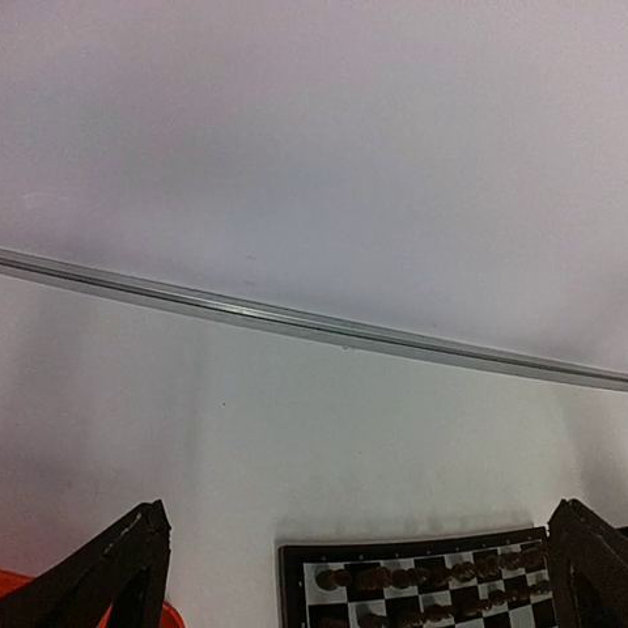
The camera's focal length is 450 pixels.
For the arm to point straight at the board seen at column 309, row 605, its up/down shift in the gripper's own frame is 0.22 meters down.
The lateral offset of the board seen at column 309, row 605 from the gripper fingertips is 0.04 meters to the left.
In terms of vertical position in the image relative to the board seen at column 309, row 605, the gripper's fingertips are further up.
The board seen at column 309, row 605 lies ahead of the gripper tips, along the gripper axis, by 0.09 meters.
